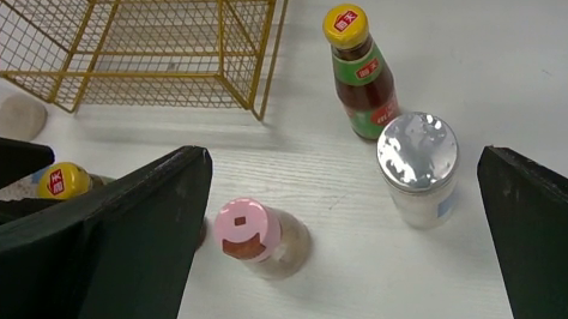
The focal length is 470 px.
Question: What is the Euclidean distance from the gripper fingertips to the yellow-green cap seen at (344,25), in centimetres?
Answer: My estimate: 20.3 centimetres.

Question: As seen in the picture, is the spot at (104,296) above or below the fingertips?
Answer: In the picture, the spot at (104,296) is below the fingertips.

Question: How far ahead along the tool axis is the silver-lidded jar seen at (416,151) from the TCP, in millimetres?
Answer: 104 millimetres more.

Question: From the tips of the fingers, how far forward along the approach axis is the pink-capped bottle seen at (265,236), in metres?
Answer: That'd be 0.073 metres.

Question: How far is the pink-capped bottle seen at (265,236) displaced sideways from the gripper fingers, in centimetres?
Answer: Approximately 6.1 centimetres left.

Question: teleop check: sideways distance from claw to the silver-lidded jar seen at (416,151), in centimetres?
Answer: 5.1 centimetres right, roughly.

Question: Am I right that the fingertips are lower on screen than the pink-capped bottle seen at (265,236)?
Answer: No.

